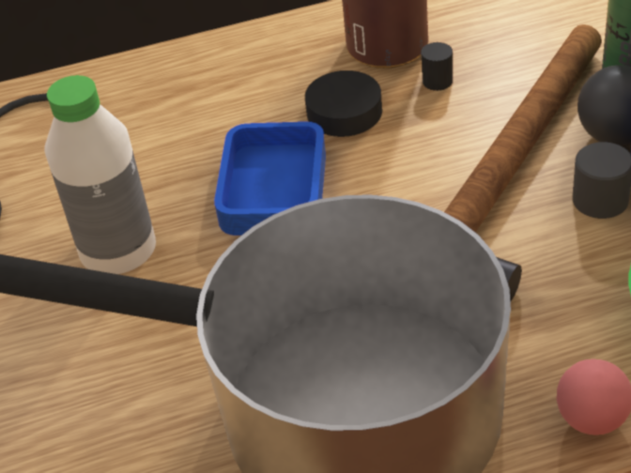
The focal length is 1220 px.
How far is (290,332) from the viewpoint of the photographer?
0.771m

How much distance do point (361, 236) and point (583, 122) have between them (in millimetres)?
213

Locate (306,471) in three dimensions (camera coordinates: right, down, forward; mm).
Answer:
(-5, 123, 638)

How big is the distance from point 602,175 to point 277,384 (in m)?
0.253

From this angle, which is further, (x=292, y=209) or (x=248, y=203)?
(x=248, y=203)

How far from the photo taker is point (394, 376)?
73.9cm

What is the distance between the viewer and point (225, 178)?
858mm

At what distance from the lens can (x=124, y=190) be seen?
2.579 feet

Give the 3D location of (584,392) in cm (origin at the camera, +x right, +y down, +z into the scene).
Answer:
(14.9, 8.6, 67.5)

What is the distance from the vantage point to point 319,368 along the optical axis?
74.9cm

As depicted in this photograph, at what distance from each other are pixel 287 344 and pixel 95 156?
16.7 cm

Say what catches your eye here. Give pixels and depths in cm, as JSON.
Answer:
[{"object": "pot", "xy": [318, 333], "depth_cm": 76.9}, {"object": "tray", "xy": [268, 172], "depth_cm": 88.3}, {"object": "cylinder", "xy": [602, 180], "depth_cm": 79.7}, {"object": "cap", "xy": [437, 66], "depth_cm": 91.9}]

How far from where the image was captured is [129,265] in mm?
825

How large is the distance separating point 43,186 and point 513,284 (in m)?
0.355

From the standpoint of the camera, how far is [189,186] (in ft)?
2.902

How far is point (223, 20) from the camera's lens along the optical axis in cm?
143.3

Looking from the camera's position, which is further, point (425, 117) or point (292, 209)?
point (425, 117)
